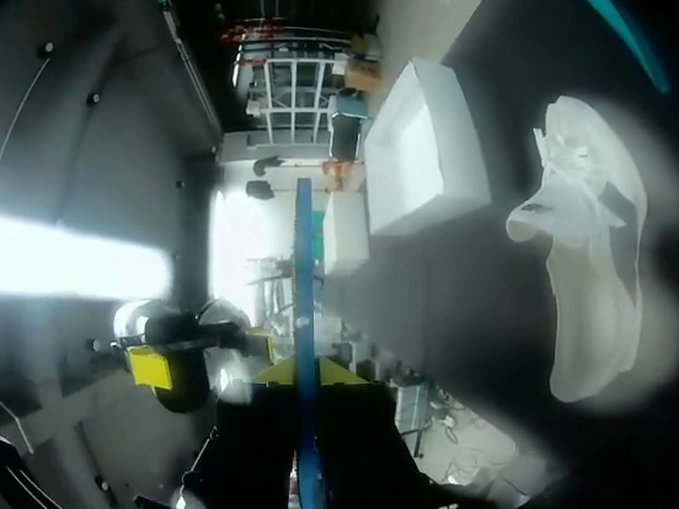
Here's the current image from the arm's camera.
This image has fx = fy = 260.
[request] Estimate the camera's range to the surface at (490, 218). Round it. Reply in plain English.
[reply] The distance between the camera and the surface at (490, 218) comes out to 38cm.
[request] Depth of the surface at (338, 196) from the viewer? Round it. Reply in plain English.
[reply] The image puts the surface at (338, 196) at a depth of 114cm.
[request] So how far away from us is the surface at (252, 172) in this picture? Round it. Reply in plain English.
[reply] The surface at (252, 172) has a depth from the camera of 469cm.
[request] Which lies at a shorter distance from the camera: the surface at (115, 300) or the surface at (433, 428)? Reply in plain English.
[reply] Weighing the surface at (115, 300) against the surface at (433, 428) for camera distance, the nearer is the surface at (433, 428).
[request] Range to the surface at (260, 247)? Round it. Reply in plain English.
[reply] Looking through the camera, the surface at (260, 247) is about 449cm away.
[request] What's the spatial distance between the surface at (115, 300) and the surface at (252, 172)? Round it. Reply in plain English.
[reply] The actual distance between the surface at (115, 300) and the surface at (252, 172) is close to 344cm.
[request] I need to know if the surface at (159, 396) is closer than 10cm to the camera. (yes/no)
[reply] no
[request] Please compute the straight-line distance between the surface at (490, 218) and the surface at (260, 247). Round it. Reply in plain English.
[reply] The Euclidean distance from the surface at (490, 218) to the surface at (260, 247) measures 443cm.
